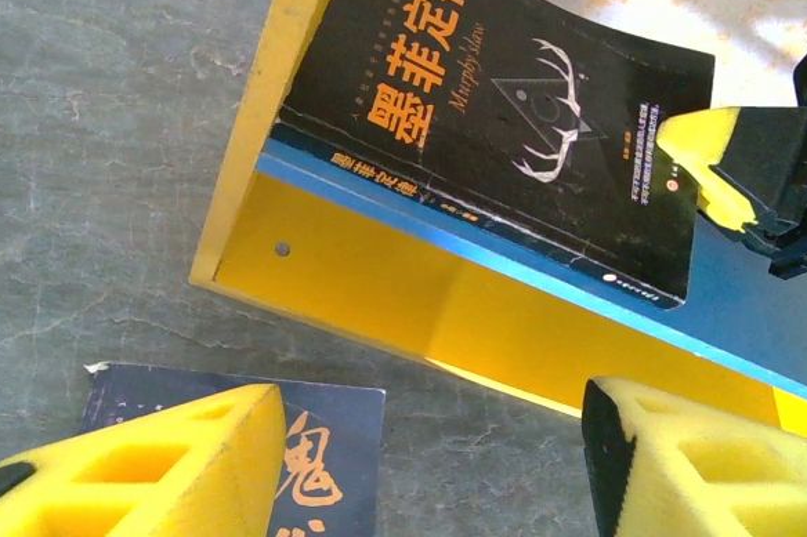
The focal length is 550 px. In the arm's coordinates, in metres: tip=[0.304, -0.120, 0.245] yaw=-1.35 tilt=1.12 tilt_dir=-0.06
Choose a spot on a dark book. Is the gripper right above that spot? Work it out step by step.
Dark book: pixel (507, 112)
Spot straight below the gripper: (204, 511)
Error right in the image ≈ 0.076 m
Error up in the image ≈ 0.158 m
Image right, in the arm's axes = (cos(yaw), sin(yaw)) = (cos(-1.35), sin(-1.35)) = (0.219, -0.976)
Image up, in the arm's axes = (-sin(yaw), cos(yaw)) = (0.976, 0.219)
Move = error right · image right + error up · image up = 0.076 · (0.219, -0.976) + 0.158 · (0.976, 0.219) = (0.171, -0.040) m
Target = tip + move = (0.304, -0.120) + (0.171, -0.040) = (0.475, -0.160) m
Distance to move = √(0.171² + (-0.040)²) = 0.176 m
Lined up (within 0.02 m)? 0.176 ≥ 0.02, so no
